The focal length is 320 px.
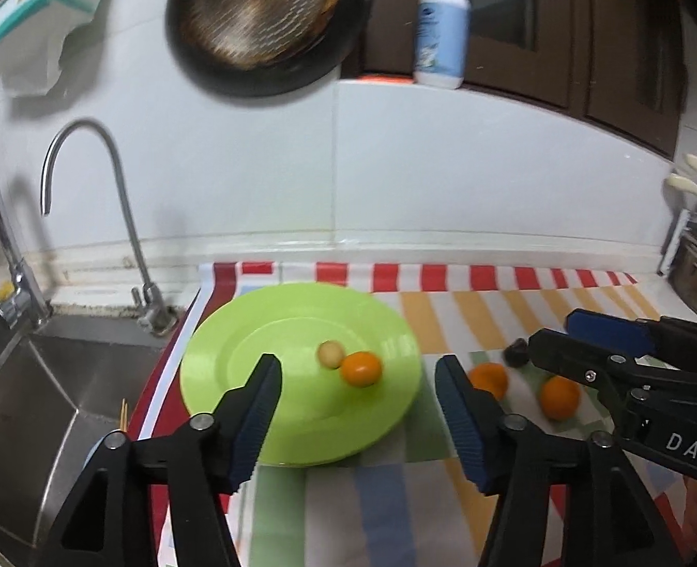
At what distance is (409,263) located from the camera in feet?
1.347

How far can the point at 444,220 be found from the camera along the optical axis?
400mm

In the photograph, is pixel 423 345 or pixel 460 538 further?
pixel 423 345

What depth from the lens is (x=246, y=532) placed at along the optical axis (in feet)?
0.515

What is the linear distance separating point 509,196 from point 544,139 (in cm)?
9.7

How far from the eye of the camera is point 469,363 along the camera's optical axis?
0.295 m

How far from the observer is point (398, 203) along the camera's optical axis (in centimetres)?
38.4

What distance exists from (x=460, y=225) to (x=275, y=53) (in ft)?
1.020

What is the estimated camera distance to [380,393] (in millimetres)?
253

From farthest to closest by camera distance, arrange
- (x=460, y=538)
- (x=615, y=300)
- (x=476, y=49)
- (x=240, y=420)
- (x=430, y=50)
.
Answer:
(x=615, y=300) > (x=476, y=49) > (x=430, y=50) > (x=460, y=538) > (x=240, y=420)

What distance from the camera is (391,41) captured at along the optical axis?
12.63 inches

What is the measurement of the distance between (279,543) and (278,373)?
0.141 m

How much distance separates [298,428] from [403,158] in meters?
0.306

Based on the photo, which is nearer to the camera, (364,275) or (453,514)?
(453,514)

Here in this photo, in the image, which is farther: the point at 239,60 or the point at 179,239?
the point at 179,239

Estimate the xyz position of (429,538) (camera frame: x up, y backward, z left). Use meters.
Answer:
(-0.171, -0.157, -0.053)

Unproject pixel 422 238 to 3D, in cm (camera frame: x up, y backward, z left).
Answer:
(5.9, -41.1, -9.8)

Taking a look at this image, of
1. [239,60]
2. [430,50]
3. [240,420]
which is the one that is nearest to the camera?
[240,420]

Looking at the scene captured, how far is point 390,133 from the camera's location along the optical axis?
0.333 m

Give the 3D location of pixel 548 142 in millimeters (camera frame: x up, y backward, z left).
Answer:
(192, -337, -270)

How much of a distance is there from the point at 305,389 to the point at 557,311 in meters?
0.338

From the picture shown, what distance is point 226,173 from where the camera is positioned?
0.346 m

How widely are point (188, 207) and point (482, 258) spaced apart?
0.401 meters
